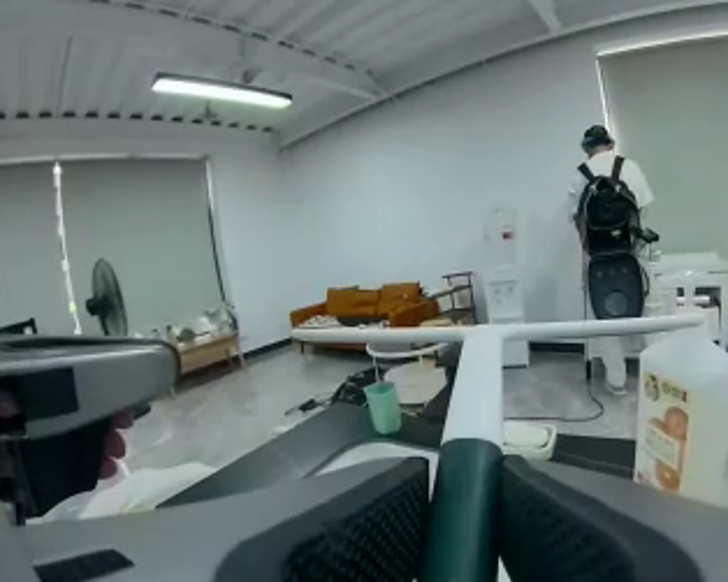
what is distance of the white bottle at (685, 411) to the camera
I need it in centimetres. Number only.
24.8
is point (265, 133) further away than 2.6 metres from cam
Yes.
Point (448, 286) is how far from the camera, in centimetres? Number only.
355.4
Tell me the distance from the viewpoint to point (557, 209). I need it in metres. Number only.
2.701
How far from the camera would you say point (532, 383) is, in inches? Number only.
94.3
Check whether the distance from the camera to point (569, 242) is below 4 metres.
Yes.
